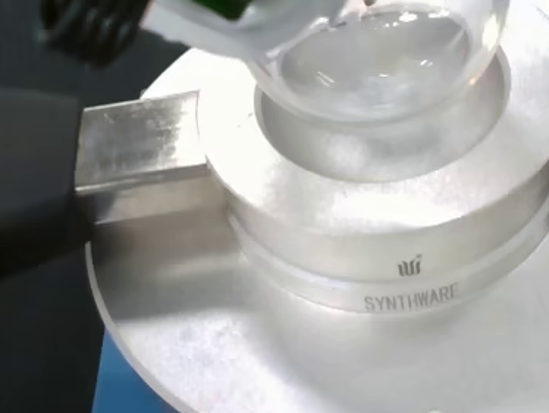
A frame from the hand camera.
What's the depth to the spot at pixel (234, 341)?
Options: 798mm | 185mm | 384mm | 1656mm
185mm
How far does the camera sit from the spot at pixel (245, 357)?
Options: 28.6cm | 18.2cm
18.2cm
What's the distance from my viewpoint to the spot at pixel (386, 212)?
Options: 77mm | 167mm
167mm
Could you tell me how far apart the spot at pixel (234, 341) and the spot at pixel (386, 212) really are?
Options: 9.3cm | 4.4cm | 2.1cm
4.4cm
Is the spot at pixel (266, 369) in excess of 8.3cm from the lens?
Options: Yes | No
Yes
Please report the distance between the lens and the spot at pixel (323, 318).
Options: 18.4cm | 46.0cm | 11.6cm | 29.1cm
18.4cm
